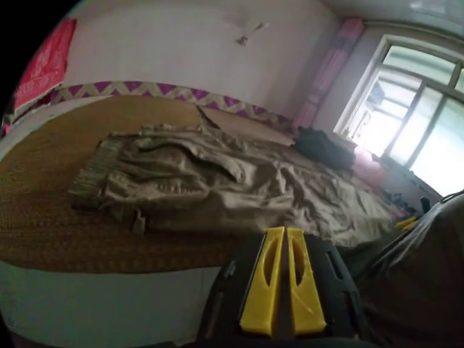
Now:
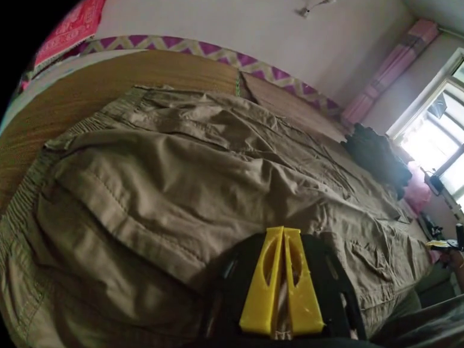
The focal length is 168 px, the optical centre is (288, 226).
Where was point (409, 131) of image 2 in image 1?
[353, 124]
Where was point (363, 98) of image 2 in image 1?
[308, 106]
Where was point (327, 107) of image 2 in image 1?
[278, 122]
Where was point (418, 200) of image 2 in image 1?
[372, 177]
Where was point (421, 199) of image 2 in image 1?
[375, 175]
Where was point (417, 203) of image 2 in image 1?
[371, 180]
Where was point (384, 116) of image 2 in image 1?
[328, 117]
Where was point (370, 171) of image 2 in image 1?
[319, 161]
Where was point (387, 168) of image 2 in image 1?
[332, 155]
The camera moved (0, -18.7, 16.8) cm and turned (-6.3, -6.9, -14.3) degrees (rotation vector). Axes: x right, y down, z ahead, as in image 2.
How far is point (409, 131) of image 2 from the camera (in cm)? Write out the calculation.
Match in image 1: (353, 124)
Lens distortion: too large to triangulate
Estimated depth ≈ 176.8 cm
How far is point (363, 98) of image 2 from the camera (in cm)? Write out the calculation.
Match in image 1: (308, 106)
Lens distortion: too large to triangulate
Estimated depth ≈ 189.4 cm
